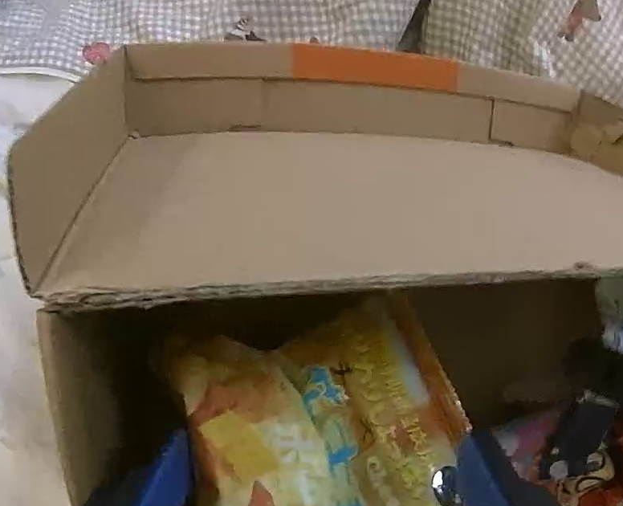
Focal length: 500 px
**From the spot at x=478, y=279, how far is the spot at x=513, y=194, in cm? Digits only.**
8.2

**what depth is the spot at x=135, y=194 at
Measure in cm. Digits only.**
14.0

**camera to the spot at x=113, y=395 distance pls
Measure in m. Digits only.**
0.121

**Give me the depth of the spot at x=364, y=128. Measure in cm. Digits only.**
27.1

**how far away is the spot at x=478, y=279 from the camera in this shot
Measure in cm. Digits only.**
10.2

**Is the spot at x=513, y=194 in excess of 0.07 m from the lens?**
yes

